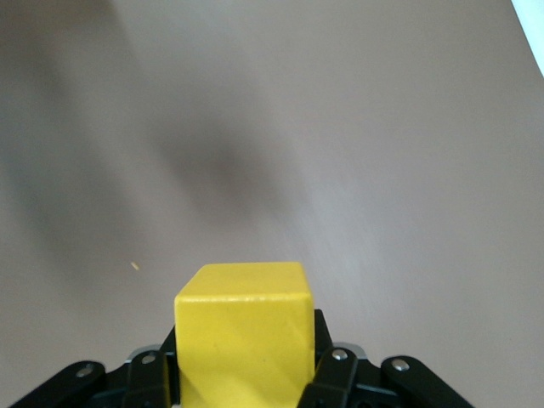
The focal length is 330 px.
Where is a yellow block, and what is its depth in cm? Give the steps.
Position in the image: (244, 314)
Endpoints: (176, 335), (314, 335)
Size in the image = 314 - 176 = 138 px
Real size: about 4.9 cm
Depth = focal length * real size / size in the image = 330 * 4.9 / 138 = 11.7 cm
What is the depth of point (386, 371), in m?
0.104
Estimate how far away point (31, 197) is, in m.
0.358
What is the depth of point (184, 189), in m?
0.354
